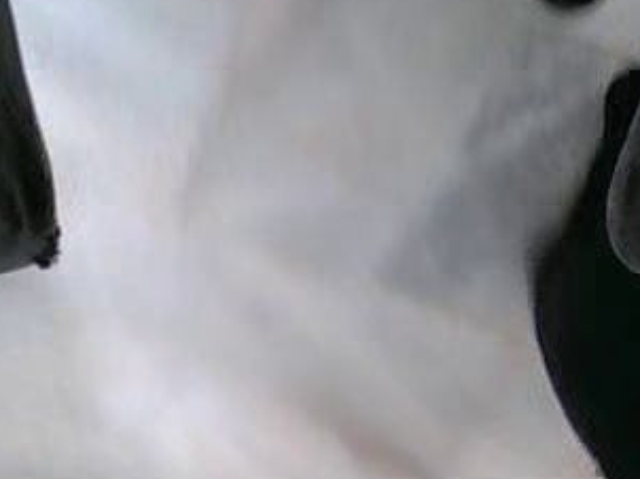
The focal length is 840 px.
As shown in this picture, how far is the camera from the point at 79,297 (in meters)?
0.66

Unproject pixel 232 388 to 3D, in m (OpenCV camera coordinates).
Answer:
(-0.074, 0.125, 0.691)

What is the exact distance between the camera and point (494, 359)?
71.6 cm

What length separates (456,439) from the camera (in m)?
0.73

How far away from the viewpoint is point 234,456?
0.71 metres

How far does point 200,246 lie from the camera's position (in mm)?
668

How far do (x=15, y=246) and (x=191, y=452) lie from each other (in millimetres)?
642

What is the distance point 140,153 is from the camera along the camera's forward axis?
65.1 cm

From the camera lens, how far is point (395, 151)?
26.34 inches

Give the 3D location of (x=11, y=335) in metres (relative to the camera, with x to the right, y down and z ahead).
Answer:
(-0.246, 0.078, 0.664)

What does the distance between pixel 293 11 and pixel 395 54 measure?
0.08 meters

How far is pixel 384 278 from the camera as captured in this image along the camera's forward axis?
68.5cm

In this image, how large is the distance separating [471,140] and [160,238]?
257 millimetres

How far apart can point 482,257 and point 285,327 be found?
0.17 m

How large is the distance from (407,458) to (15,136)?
68.6 centimetres

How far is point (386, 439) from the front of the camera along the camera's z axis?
28.38 inches

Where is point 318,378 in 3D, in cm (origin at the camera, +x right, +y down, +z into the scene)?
(-0.2, 11.7, 69.8)

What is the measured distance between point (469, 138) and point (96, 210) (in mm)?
297
